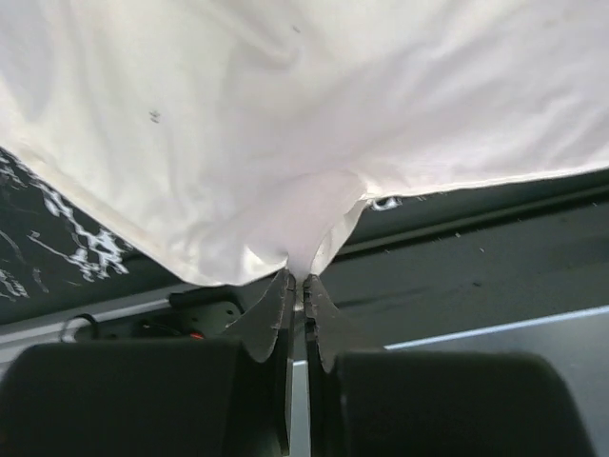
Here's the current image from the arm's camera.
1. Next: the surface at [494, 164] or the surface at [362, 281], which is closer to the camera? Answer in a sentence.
Looking at the surface at [494, 164] and the surface at [362, 281], the camera sits closer to the surface at [494, 164].
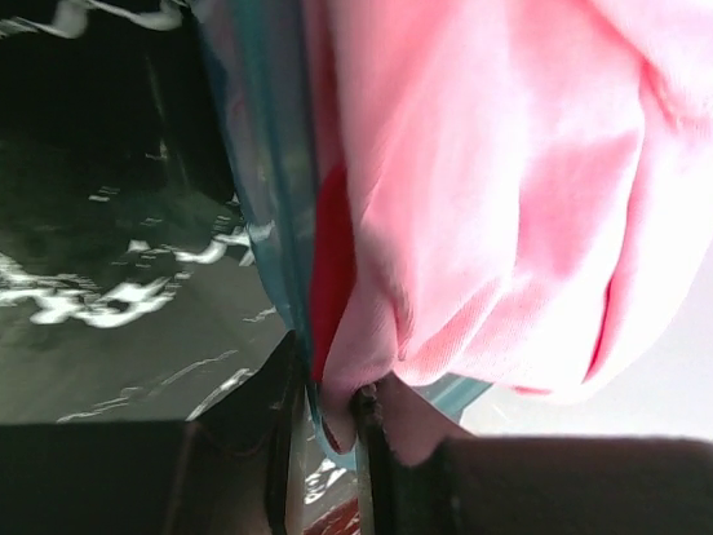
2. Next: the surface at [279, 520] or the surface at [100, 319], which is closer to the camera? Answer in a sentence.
Looking at the surface at [279, 520] and the surface at [100, 319], the camera sits closer to the surface at [279, 520].
